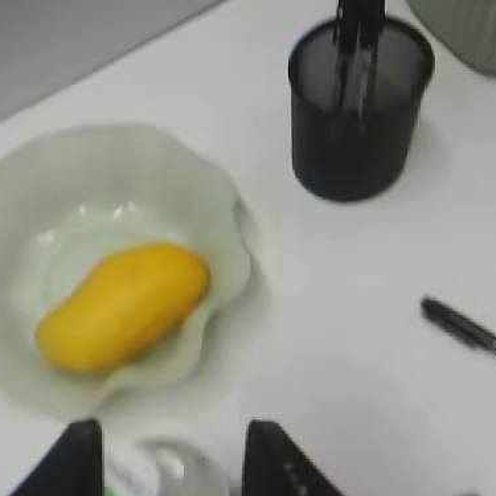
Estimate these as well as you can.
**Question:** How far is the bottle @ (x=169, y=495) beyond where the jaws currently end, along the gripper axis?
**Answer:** About 10.2 centimetres.

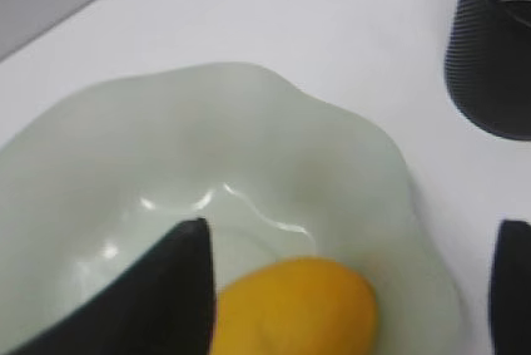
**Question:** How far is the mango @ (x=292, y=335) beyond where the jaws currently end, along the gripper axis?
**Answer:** About 7.7 centimetres.

